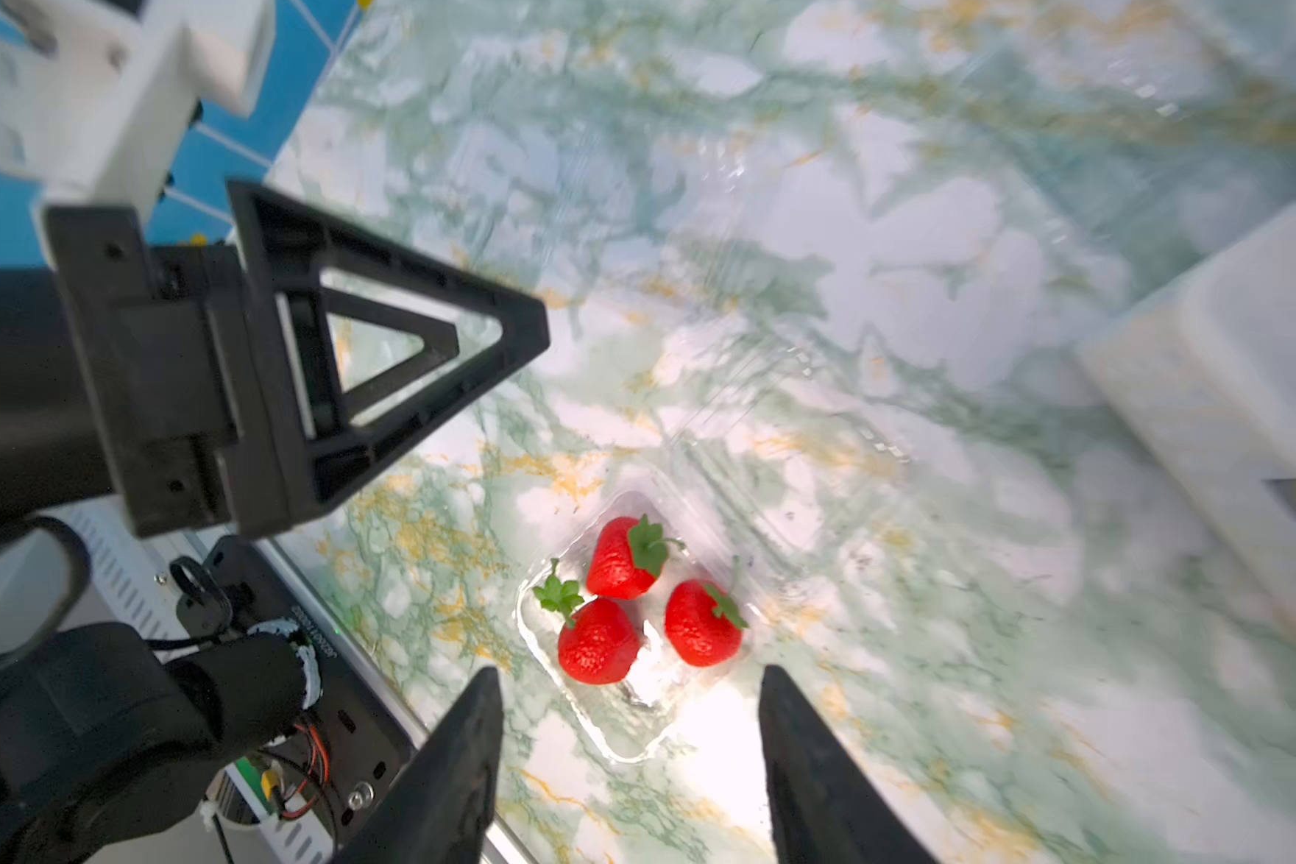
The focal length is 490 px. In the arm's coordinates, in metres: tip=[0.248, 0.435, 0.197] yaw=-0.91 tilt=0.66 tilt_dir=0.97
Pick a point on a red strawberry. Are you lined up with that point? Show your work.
Red strawberry: pixel (704, 622)
Going straight down, the gripper lands at: (694, 567)
Gap right in the picture ≈ 0.006 m
Gap up in the picture ≈ -0.020 m
Picture right, in the arm's axes = (cos(yaw), sin(yaw)) = (cos(-0.91), sin(-0.91)) = (0.614, -0.790)
Picture up, in the arm's axes = (-sin(yaw), cos(yaw)) = (0.790, 0.614)
Move = gap right × picture right + gap up × picture up = 0.006 × (0.614, -0.790) + (-0.020) × (0.790, 0.614) = (-0.012, -0.017) m
Target = tip + move = (0.248, 0.435) + (-0.012, -0.017) = (0.236, 0.418) m
Length of the move = √((-0.012)² + (-0.017)²) = 0.021 m
Lined up (within 0.02 m)? 0.021 ≥ 0.02, so no
